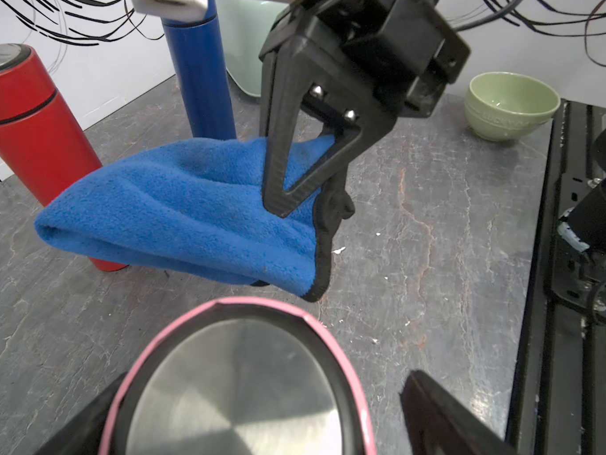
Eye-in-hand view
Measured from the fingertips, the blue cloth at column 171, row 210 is four inches away.
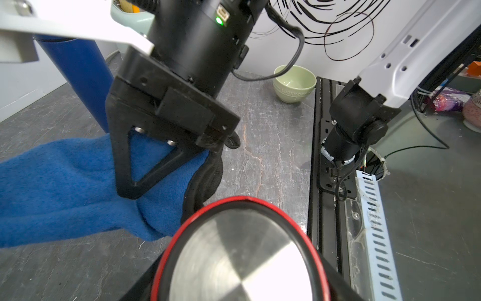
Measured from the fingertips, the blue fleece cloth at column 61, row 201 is four inches away.
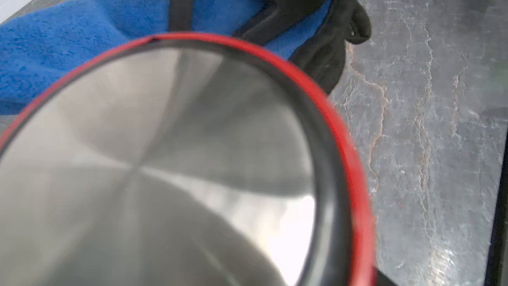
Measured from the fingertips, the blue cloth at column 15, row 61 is four inches away.
